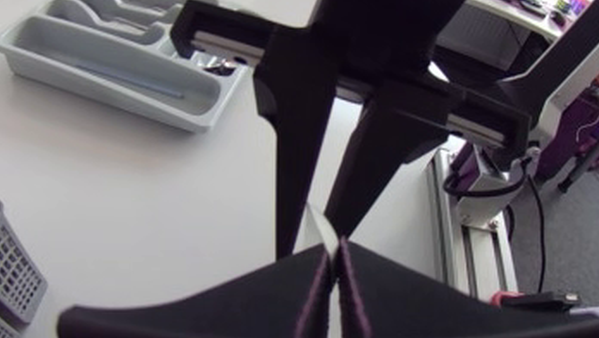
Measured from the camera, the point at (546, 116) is 32.7 cm away.
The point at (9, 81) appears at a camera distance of 43.5 cm.
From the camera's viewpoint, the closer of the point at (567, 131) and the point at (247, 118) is the point at (247, 118).
